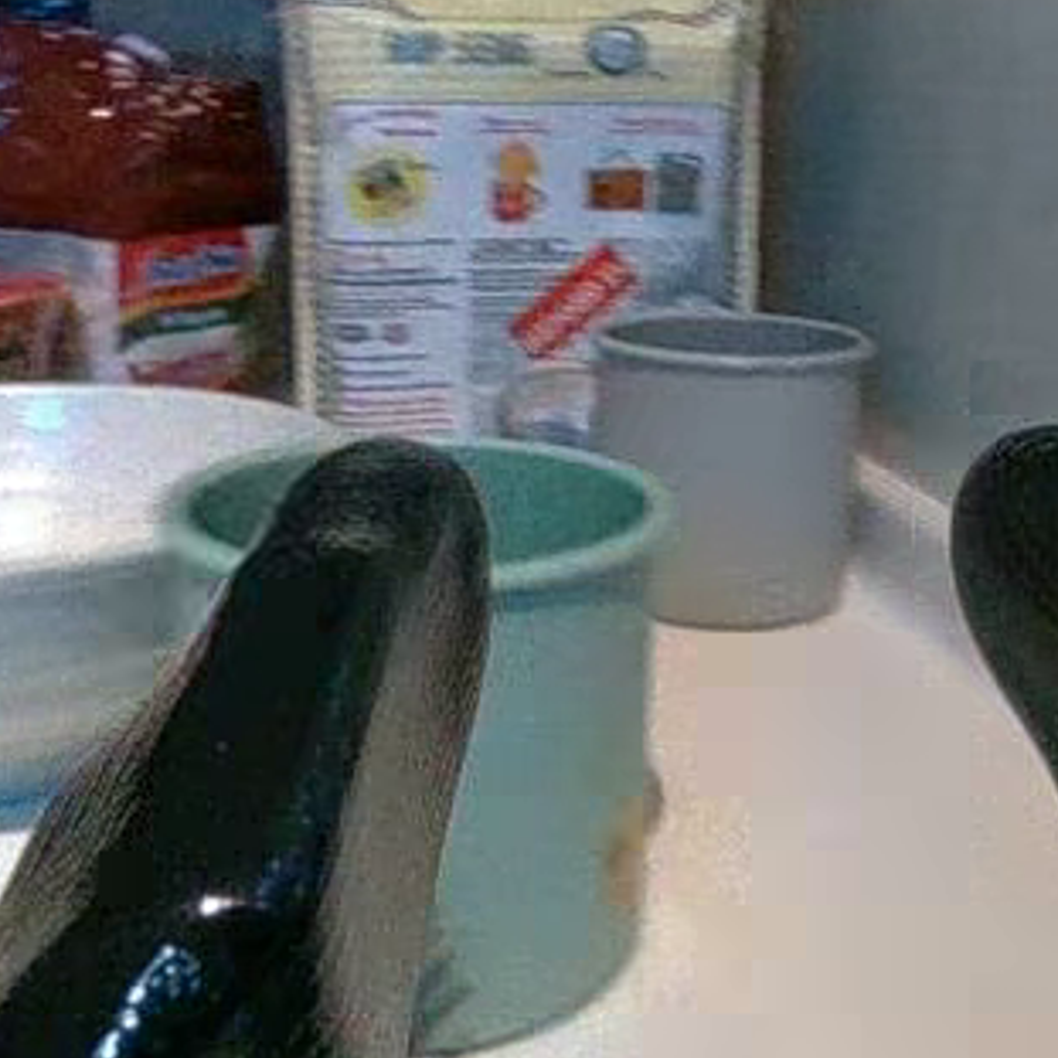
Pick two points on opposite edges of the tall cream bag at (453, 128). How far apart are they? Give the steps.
Physical size ≈ 14.9 cm
Edges: (290, 134), (752, 118)
Size in the image = √((752 − 290)² + (134 − 118)²) = 462 px
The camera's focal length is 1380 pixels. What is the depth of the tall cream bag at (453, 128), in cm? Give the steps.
Distance from the camera = focal length × physical size ÷ size in the image = 1380 × 14.9 ÷ 462 = 44.5 cm
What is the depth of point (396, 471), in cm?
9.5
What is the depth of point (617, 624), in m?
0.219
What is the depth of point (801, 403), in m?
0.390
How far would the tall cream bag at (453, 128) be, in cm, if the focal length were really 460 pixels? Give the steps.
Distance from the camera = focal length × physical size ÷ size in the image = 460 × 14.9 ÷ 462 = 14.8 cm
